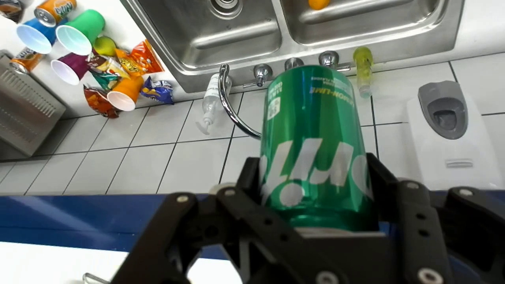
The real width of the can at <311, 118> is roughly 5 centimetres.
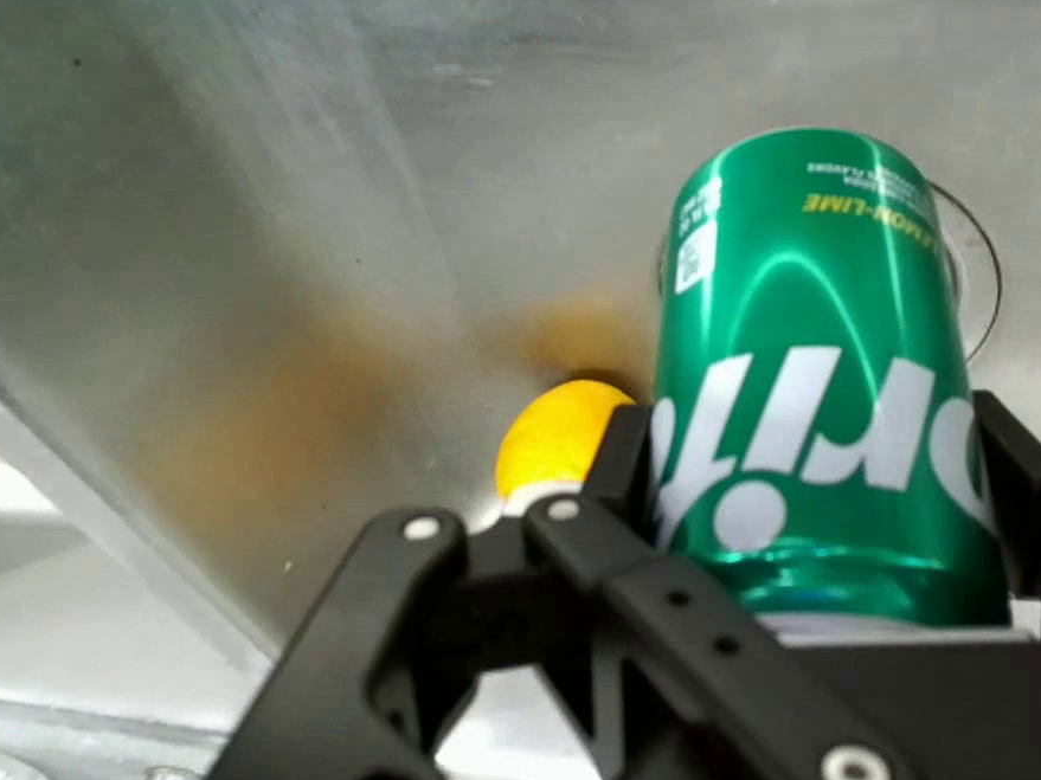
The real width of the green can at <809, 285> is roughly 5 centimetres.
